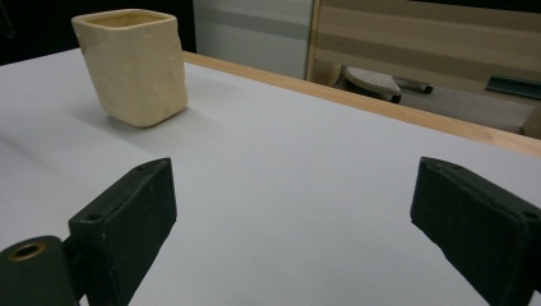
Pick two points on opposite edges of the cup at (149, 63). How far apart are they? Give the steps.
Real span: about 9.8 cm
Opposite edges: (91, 75), (182, 57)
Span in pixels = sqrt((182 - 91)^2 + (75 - 57)^2) = 93 px
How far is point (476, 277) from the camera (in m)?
0.074
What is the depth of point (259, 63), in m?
1.622
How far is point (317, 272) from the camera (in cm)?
18.4
